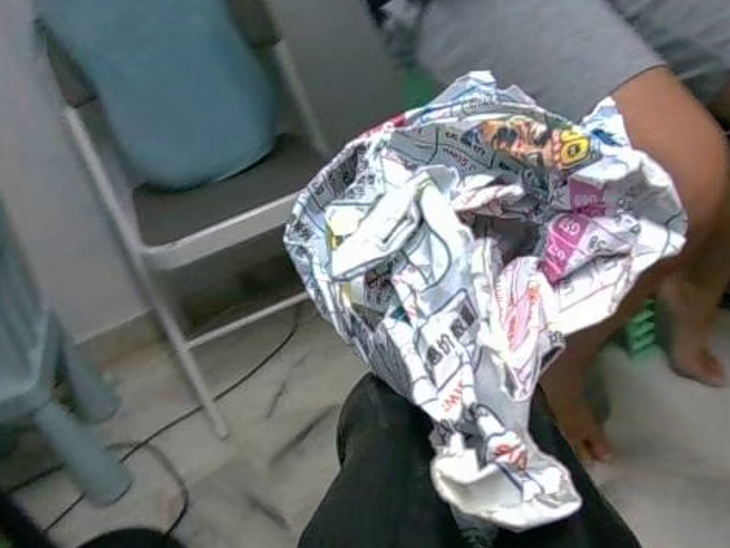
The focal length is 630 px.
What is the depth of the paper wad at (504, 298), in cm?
8.6
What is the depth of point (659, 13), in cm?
69.1
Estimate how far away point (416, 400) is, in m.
0.070
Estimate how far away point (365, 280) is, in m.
0.081
